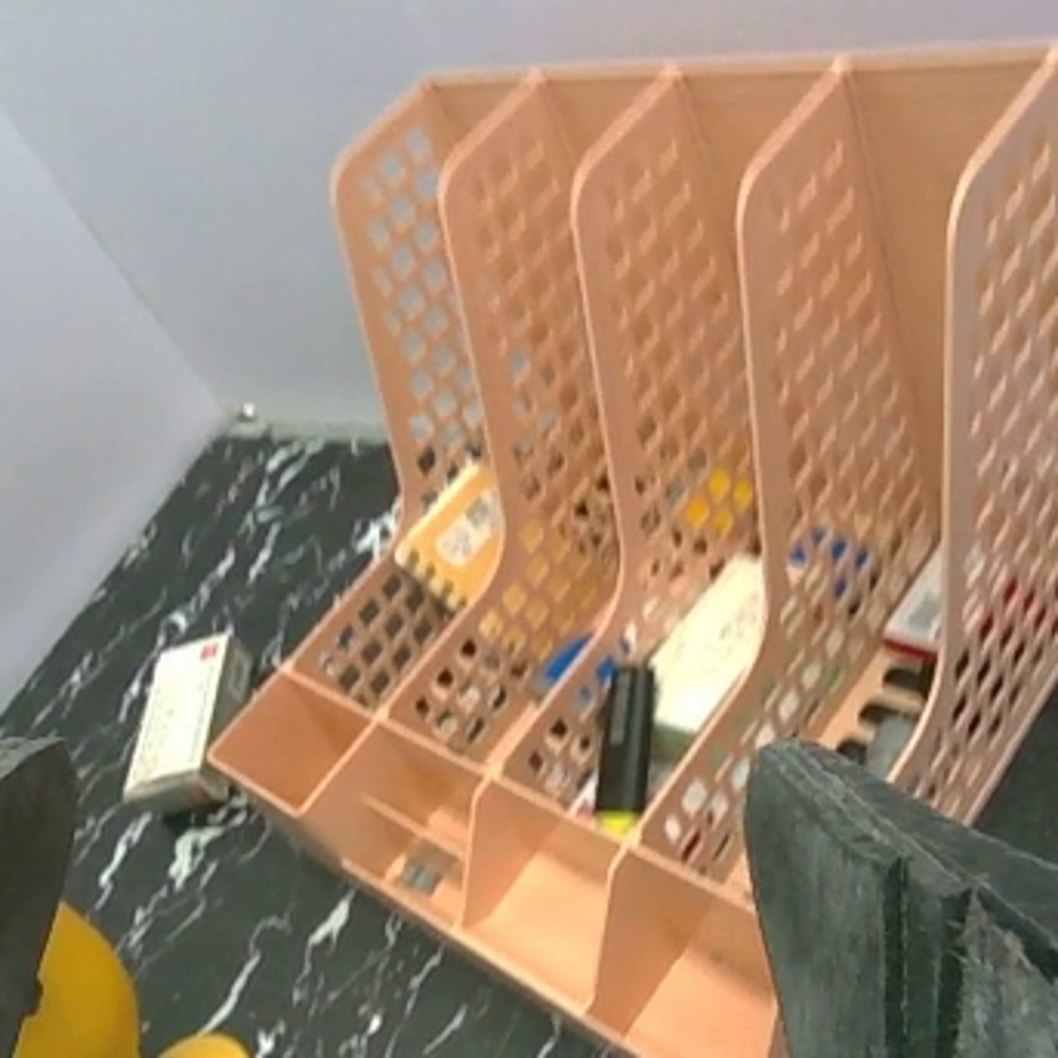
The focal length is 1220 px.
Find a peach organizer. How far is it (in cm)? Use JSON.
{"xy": [760, 313], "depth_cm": 45.5}
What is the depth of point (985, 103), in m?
0.427
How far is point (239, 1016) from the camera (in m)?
0.630
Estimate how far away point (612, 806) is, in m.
0.560
